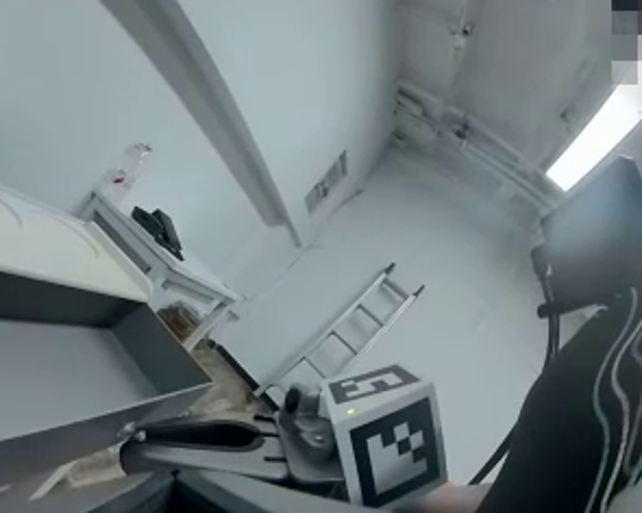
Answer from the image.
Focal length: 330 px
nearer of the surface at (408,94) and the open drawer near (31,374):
the open drawer near (31,374)
